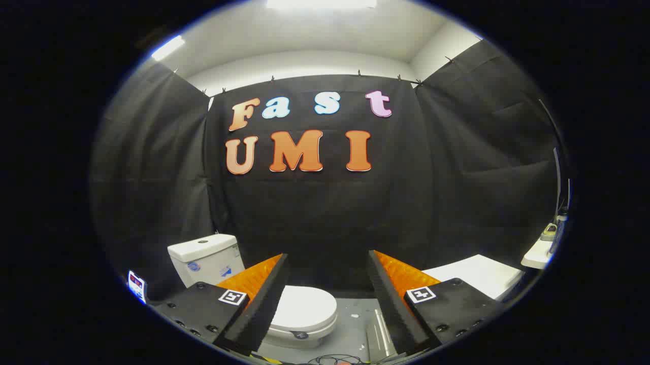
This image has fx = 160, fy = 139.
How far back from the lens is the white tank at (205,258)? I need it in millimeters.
Roughly 479mm

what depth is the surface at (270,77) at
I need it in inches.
Roughly 54.5in

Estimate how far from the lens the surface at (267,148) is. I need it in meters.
Roughly 1.298m

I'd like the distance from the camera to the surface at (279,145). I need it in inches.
Roughly 50.4in

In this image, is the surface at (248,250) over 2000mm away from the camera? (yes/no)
No

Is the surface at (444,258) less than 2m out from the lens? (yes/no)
Yes

